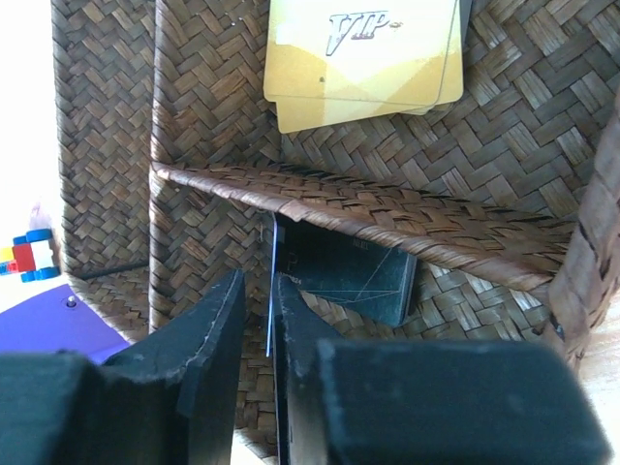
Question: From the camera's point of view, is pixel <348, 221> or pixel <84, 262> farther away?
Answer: It would be pixel <84, 262>.

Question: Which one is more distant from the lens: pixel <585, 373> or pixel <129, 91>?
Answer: Pixel <129, 91> is further.

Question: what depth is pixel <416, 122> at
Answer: The depth is 17.6 cm.

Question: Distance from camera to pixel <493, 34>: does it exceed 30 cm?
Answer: no

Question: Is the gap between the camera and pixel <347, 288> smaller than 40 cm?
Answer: yes

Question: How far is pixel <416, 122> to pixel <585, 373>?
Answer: I get 11.1 cm.

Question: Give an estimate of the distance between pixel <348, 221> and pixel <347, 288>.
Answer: Looks like 8.9 cm.

